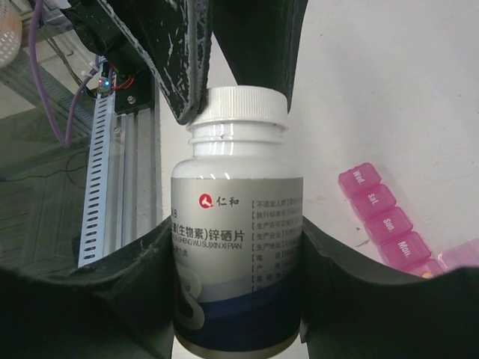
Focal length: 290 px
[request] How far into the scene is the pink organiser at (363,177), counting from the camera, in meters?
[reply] About 0.317 m
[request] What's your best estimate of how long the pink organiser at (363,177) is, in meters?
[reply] About 0.041 m
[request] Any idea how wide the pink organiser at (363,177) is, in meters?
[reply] About 0.027 m
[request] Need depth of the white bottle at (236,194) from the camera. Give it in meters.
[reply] About 0.091 m
